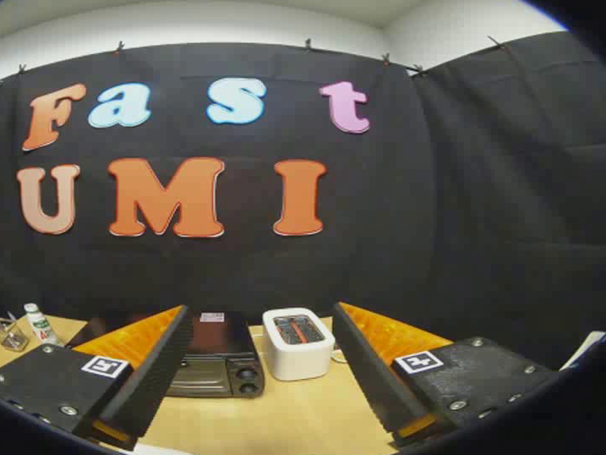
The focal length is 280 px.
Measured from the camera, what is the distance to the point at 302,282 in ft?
3.35

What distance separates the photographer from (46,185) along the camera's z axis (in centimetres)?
72.1

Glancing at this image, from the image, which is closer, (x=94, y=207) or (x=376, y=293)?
(x=94, y=207)

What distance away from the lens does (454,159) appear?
1.14 meters

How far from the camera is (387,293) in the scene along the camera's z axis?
1132mm

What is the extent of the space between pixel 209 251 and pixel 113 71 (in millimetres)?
979

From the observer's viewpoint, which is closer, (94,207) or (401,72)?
(94,207)

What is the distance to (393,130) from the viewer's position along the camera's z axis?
3.707 feet

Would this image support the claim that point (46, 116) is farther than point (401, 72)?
No

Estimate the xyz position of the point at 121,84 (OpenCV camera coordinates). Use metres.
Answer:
(-0.714, -0.665, 0.795)

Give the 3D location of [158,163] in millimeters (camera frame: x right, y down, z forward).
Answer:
(-508, -259, 861)

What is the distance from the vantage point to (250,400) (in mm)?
485

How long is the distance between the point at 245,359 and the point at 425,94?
1511mm

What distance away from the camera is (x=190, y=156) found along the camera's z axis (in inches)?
35.17

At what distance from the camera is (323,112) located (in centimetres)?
103.5

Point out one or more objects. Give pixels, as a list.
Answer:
- clear glass container (8, 332)
- wooden table (263, 423)
- black toaster oven (219, 364)
- white pop-up toaster (298, 342)

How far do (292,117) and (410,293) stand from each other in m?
1.00

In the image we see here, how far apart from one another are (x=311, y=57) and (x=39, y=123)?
1.28m
